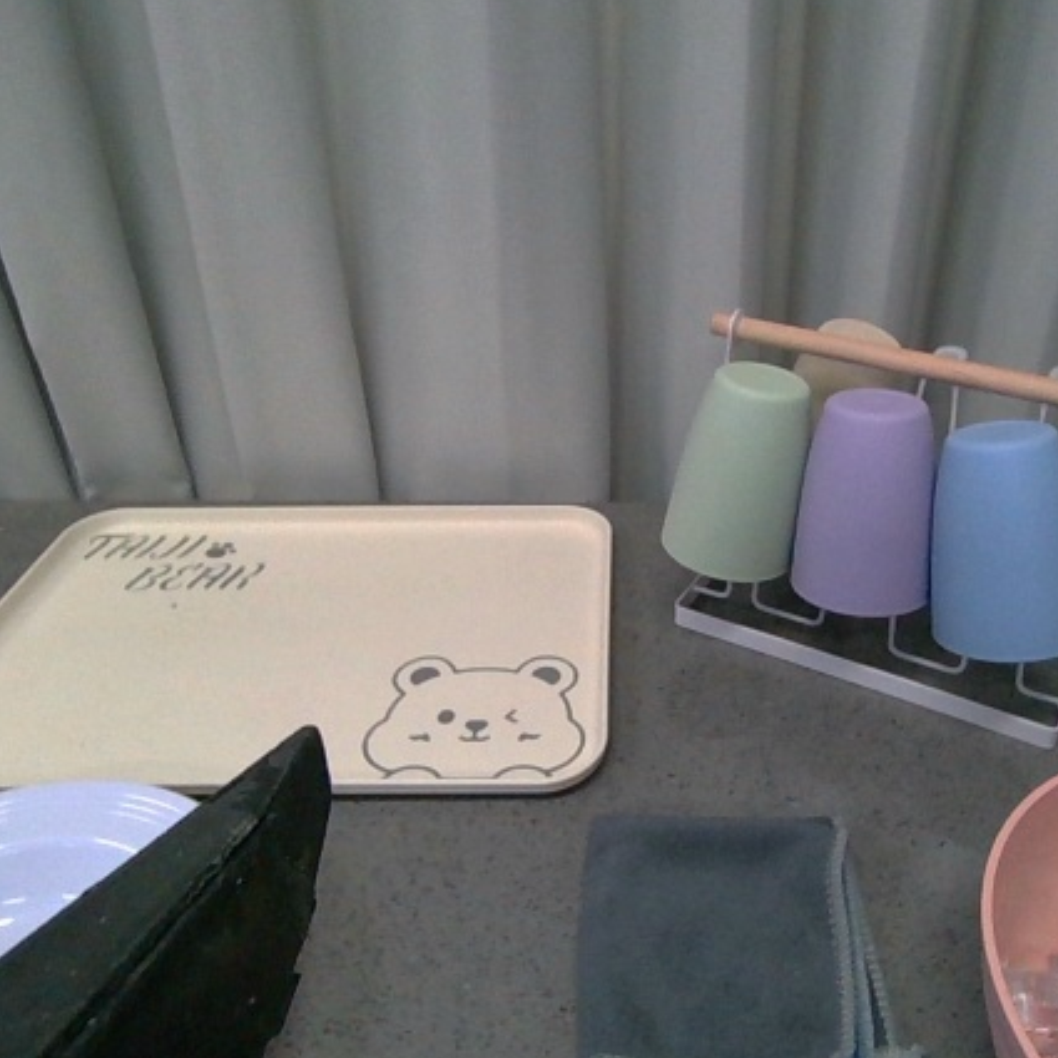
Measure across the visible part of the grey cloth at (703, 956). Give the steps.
True size ≈ 12.1 cm
Edges: (578, 954), (876, 961)
Apparent size = √((876 − 578)² + (961 − 954)²) = 298 px
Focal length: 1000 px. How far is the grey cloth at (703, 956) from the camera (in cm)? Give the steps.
Distance from the camera = focal length × true size / apparent size = 1000 × 12.1 / 298 = 40.6 cm
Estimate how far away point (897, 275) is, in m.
0.672
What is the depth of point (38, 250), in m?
0.631
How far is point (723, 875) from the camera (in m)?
0.434
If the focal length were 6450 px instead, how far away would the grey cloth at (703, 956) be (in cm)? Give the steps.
Distance from the camera = focal length × true size / apparent size = 6450 × 12.1 / 298 = 261.9 cm
